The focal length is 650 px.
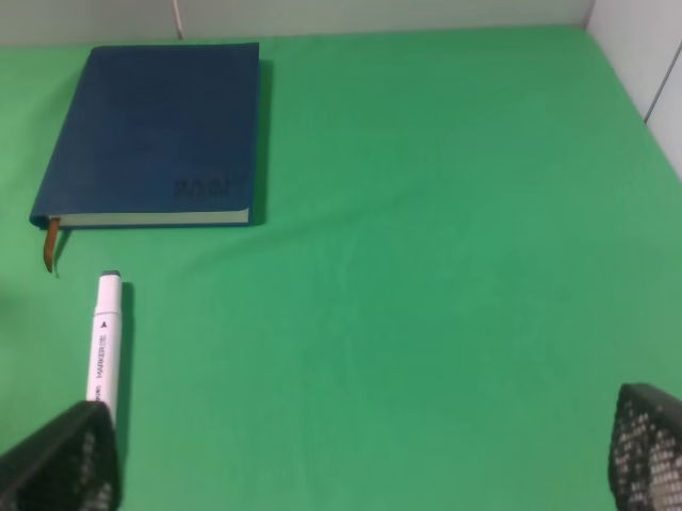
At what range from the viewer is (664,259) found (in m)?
0.47

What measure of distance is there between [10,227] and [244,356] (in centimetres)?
21.1

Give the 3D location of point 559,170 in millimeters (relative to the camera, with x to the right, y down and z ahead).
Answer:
(176, -70, 532)

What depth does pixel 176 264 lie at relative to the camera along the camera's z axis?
461 mm

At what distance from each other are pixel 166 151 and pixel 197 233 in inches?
3.13

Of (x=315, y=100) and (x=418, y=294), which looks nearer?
(x=418, y=294)

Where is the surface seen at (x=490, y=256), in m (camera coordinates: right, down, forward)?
(0.107, 0.000, 0.471)

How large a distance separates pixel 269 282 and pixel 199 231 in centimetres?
7.2

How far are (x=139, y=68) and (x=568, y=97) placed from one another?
38.8cm

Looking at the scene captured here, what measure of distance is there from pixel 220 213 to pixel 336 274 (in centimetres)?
9.7

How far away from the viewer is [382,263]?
0.47m

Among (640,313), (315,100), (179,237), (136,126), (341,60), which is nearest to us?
(640,313)

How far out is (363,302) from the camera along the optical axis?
442 millimetres

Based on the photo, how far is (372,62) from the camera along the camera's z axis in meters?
0.63

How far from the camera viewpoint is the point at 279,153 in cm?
53.9

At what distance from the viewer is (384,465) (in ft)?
1.21

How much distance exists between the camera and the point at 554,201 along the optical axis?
0.51 metres

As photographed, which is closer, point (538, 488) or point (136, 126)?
point (538, 488)

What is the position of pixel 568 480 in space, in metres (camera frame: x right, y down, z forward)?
(0.125, 0.125, 0.365)

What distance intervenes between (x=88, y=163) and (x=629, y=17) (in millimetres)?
478

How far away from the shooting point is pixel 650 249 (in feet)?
1.56

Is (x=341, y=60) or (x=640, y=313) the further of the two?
(x=341, y=60)

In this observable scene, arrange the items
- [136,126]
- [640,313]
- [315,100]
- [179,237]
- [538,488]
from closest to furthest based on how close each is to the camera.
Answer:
1. [538,488]
2. [640,313]
3. [179,237]
4. [136,126]
5. [315,100]
